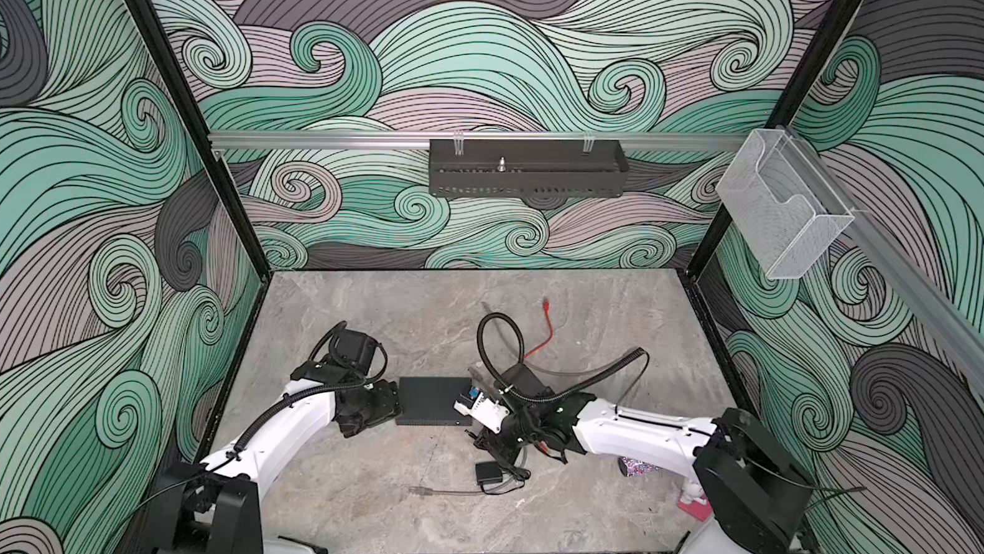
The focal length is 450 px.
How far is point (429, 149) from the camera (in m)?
0.941
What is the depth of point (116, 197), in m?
0.749
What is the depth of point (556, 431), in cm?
64.6
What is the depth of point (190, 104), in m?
0.909
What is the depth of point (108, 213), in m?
0.731
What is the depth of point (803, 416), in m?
0.904
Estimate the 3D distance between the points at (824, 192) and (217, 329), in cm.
127.5
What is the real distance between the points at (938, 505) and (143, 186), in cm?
135.7
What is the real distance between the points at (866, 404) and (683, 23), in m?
0.744
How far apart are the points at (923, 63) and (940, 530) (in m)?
0.690
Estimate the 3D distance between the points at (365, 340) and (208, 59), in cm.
64.1
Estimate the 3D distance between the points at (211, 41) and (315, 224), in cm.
44.0
